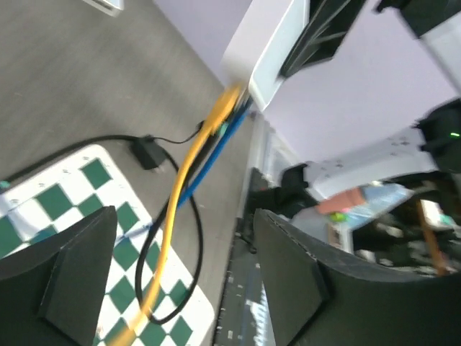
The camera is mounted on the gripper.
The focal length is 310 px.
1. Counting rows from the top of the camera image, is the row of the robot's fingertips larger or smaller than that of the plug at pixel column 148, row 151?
larger
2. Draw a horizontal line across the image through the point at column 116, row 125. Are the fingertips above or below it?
below
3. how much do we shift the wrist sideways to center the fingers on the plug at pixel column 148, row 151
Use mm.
61 left
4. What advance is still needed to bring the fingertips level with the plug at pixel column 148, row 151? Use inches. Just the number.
10.2
